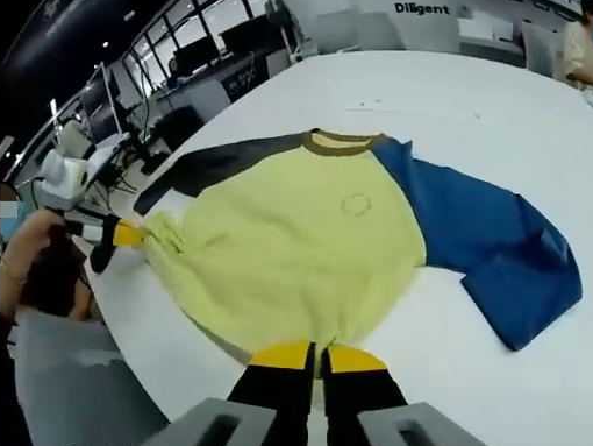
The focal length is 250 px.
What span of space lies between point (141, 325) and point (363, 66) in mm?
841

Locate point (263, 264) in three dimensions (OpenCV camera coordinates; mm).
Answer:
(-35, 44, 256)

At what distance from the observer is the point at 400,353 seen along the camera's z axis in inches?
6.27

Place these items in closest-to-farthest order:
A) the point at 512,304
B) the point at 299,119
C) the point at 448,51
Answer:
1. the point at 512,304
2. the point at 299,119
3. the point at 448,51

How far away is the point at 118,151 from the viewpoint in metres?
0.523

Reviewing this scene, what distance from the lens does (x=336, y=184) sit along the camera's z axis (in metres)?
0.302

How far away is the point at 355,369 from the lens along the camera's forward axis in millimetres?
80

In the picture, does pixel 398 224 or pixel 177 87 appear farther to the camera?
pixel 177 87

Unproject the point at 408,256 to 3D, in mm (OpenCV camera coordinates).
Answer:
(102, 30, 205)

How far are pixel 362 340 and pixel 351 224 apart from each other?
0.122m

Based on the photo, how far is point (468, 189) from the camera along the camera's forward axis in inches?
9.15

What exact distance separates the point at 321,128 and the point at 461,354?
0.400 meters

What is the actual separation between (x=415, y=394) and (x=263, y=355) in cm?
13.1

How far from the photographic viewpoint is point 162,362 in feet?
0.706

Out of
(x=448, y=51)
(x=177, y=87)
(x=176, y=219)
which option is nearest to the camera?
(x=176, y=219)

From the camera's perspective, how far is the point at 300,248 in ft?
0.842

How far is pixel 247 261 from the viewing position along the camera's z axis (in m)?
0.266

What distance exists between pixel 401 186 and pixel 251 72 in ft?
7.390

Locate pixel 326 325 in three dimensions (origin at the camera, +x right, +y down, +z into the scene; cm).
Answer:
(2.4, 8.5, 19.0)

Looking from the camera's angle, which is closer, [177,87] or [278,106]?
[278,106]

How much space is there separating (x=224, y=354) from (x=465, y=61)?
0.985m

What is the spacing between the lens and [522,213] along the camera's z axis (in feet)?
0.606
